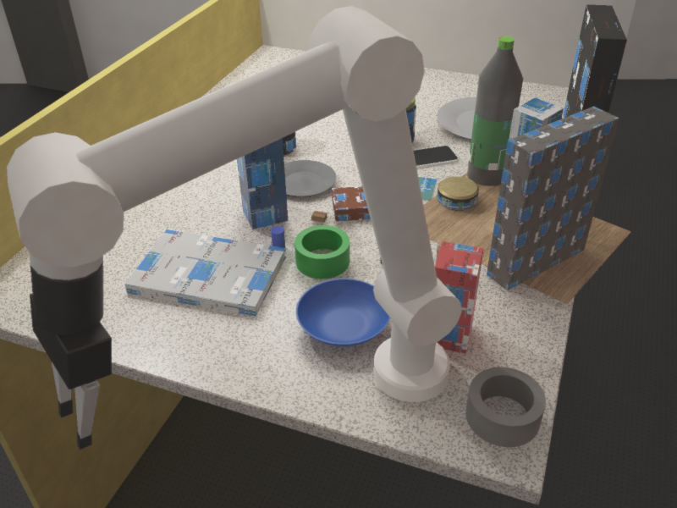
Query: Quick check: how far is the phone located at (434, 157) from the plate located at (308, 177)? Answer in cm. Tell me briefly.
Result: About 30 cm apart.
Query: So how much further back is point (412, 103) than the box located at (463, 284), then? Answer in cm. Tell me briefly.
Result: Around 55 cm, I think.
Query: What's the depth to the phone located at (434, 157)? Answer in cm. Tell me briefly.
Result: 159 cm, roughly.
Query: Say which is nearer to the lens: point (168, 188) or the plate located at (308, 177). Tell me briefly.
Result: Point (168, 188) is nearer.
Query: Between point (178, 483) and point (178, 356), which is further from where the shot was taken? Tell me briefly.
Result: Point (178, 483), it's more distant.
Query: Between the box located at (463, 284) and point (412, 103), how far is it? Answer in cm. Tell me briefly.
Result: Estimated: 67 cm.
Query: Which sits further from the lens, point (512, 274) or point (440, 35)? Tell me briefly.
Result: That would be point (440, 35).
